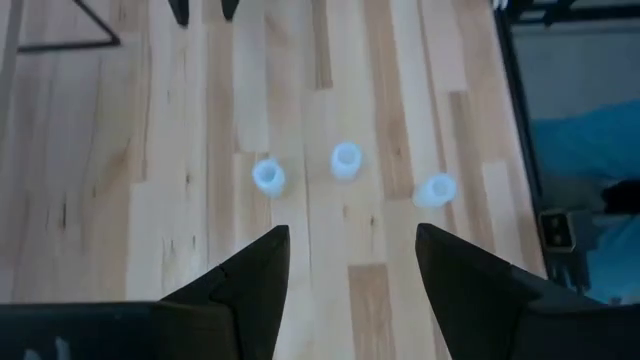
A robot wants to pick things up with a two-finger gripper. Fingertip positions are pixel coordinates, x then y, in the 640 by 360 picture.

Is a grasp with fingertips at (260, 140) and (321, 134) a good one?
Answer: No

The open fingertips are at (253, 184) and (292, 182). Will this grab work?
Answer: Yes

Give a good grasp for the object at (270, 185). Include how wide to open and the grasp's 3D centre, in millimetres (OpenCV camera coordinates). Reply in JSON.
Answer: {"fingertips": [[253, 194], [290, 167]], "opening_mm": 52, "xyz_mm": [-59, -3, 372]}

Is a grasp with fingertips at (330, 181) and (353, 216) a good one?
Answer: No

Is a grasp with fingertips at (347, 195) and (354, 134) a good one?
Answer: Yes

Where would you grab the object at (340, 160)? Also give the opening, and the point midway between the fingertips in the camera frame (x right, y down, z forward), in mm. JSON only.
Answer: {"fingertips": [[323, 158], [367, 168]], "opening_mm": 52, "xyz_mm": [26, -23, 378]}

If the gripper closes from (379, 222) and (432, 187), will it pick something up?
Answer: No

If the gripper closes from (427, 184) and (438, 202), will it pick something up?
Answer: No

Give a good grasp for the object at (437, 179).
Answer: [[420, 174], [444, 213]]

